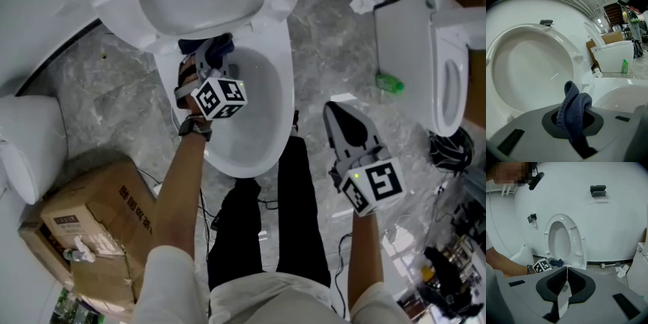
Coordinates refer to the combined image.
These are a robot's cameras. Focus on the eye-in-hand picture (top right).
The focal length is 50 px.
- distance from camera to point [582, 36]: 81 centimetres
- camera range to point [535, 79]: 13 centimetres
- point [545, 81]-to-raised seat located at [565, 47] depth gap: 4 centimetres
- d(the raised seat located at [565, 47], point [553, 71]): 12 centimetres
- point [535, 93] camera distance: 13 centimetres
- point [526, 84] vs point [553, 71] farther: Point [553, 71]
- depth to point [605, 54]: 52 centimetres
